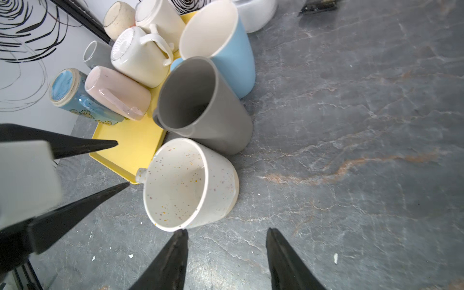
### Suppose a radar at the camera lens pinged once. Would the echo off the white mug located at (139, 59) arrive before the echo off the grey mug located at (208, 113)?
no

### Moving straight from the camera at a steady speed, which of the blue mug located at (213, 37) or the white mug located at (139, 59) would be reached later?
the white mug

### In a horizontally mirrored copy of this shot, the white mug located at (139, 59) sits on which side of the blue mug located at (213, 37), right or left?
right

### If you ran np.flipud on the photo, which side would the yellow tray located at (139, 136) appear on, right or left?
left

### The yellow tray located at (139, 136) lands on which side, right or left, if the image is flipped side-to-side?
right

### Going by the picture, should the white mug located at (139, 59) be shifted right or left to make it more off-centre?
left

